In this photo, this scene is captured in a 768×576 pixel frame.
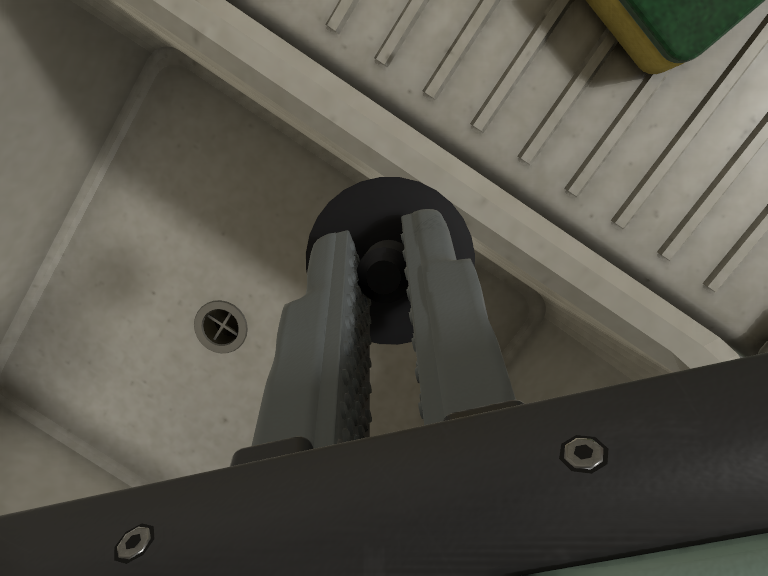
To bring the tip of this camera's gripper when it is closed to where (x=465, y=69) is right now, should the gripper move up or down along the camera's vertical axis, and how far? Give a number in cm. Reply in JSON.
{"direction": "up", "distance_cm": 8.0}

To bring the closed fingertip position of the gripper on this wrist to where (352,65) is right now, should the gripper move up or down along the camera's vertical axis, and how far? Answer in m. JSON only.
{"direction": "up", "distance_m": 0.083}

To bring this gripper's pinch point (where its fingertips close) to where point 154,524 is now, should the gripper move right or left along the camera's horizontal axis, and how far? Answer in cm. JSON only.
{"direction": "left", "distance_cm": 2.7}

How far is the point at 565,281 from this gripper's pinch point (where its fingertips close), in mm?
103

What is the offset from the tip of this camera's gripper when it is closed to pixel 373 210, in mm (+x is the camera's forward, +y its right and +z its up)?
(2, -3, 12)

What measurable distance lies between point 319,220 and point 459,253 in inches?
1.58

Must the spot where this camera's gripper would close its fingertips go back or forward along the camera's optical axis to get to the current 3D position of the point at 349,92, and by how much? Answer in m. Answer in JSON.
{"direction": "forward", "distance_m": 0.069}

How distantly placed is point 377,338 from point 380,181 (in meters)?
0.045

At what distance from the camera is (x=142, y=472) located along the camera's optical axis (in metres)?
0.503

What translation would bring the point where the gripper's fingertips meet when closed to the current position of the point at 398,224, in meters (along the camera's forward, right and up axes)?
(0.003, 0.004, 0.008)

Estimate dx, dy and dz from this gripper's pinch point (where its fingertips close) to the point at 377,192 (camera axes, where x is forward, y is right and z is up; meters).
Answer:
(0.001, -0.002, 0.017)

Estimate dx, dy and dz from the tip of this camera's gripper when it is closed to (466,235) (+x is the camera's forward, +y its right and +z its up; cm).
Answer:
(0.3, 2.3, 0.5)

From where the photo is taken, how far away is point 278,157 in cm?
43.8

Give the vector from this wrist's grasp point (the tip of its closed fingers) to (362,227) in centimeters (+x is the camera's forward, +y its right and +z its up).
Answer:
(0.4, -0.6, 0.7)

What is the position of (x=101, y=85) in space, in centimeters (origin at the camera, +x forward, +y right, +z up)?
(39.9, -20.0, 14.3)

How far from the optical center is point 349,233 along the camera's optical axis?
14.7 cm

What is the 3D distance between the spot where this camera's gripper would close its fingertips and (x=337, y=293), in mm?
33

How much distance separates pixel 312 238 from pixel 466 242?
0.043m

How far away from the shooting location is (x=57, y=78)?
0.360m

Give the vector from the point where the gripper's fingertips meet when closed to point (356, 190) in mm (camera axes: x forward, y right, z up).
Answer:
(3, -8, 18)
